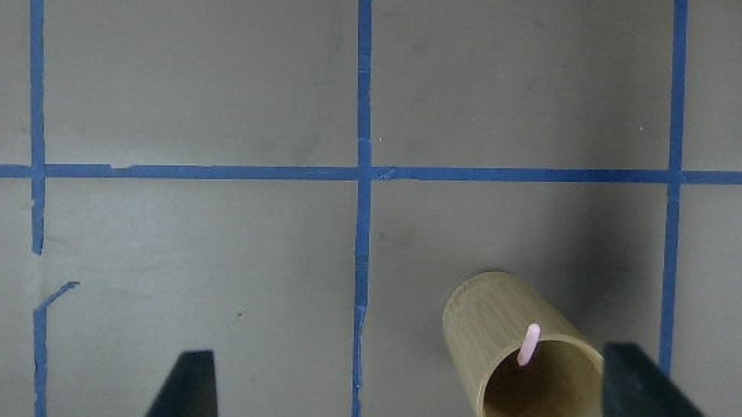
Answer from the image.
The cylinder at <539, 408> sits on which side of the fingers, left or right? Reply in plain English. From the hand's current position, the cylinder at <539, 408> is to the right.
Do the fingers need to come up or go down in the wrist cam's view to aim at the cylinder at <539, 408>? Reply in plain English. Per the wrist feed, pointing the jaws at the cylinder at <539, 408> needs a move down.
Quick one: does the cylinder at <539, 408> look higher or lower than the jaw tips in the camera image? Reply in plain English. In the camera image, the cylinder at <539, 408> appears lower than the jaw tips.
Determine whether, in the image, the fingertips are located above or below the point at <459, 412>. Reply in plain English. The fingertips appear above the point at <459, 412> in the image.
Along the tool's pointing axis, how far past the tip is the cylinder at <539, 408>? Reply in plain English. Depth-wise, along the approach, the cylinder at <539, 408> lies in front of the fingers by 253 mm.
